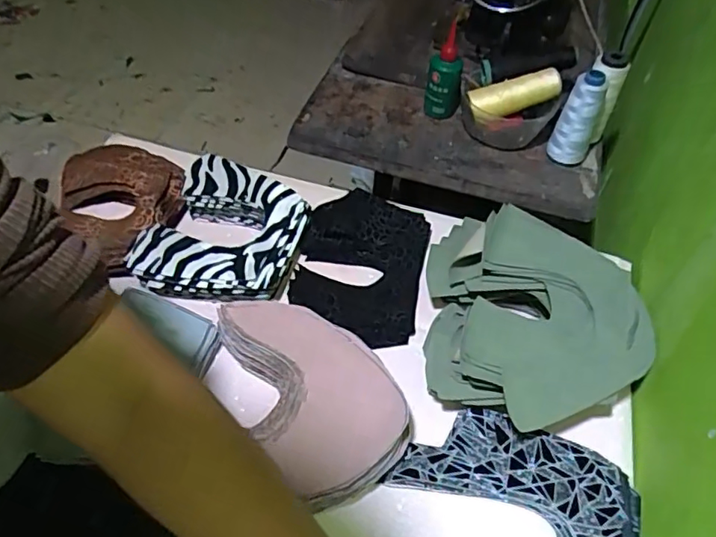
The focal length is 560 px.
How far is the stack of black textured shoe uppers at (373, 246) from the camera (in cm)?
57.0
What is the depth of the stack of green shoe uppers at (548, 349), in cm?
49.9
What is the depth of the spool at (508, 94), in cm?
70.5
